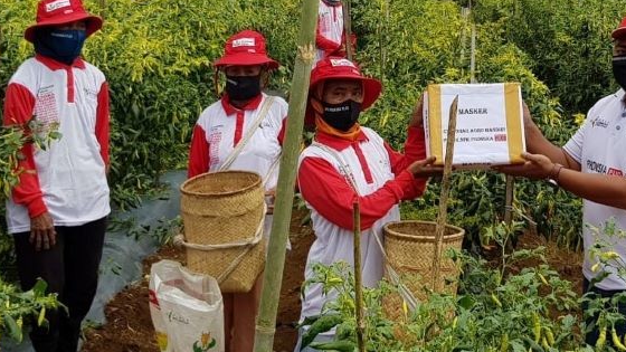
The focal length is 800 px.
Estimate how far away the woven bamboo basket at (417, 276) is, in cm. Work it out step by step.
Edges: (402, 220), (402, 321)
Actual size ≈ 32.1 cm
Size in the image = 321 - 220 = 101 px
Distance from the camera = focal length × actual size / size in the image = 800 × 32.1 / 101 = 254.3 cm
